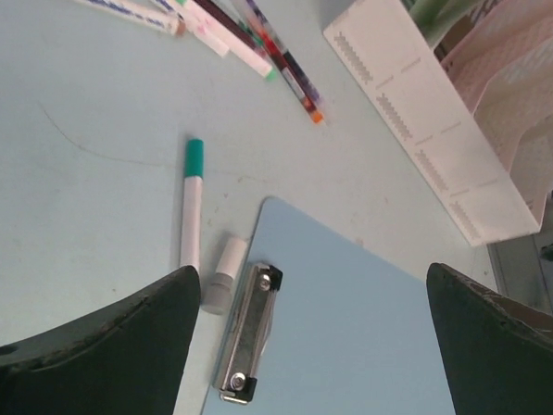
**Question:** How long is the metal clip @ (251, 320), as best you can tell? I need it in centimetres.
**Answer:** 9.7 cm

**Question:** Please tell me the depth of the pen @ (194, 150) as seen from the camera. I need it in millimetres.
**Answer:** 292 mm

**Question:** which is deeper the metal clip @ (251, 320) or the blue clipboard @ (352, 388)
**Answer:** the blue clipboard

